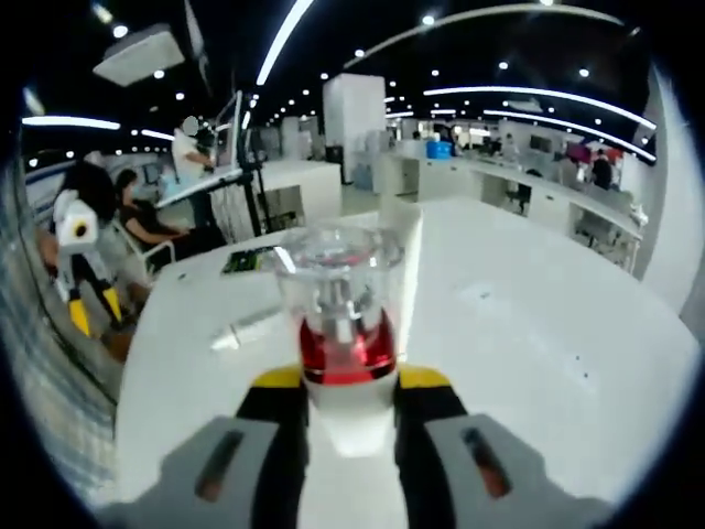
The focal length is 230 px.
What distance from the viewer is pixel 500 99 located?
336.8cm

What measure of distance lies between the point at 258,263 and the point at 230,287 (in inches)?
3.45

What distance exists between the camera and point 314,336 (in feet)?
0.225

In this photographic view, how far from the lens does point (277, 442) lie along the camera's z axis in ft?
0.157

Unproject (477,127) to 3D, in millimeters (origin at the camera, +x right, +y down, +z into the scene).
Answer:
(2943, -3192, 4153)

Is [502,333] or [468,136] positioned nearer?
[502,333]

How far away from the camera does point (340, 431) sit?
102mm

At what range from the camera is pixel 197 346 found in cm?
26.3

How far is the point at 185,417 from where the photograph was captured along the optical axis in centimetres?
16.4

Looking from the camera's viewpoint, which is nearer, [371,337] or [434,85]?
[371,337]

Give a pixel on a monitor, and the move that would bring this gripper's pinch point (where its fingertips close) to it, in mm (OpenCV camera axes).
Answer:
[234,127], offset (-341, -432, 370)

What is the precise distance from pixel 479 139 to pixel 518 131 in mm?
1018

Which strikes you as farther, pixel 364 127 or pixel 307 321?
pixel 364 127

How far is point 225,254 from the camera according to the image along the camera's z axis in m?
0.521

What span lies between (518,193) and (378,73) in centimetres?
373.2

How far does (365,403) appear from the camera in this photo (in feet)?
0.275

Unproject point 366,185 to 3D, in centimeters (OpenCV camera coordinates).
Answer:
(26.0, -146.1, 420.1)

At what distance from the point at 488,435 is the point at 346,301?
60 mm
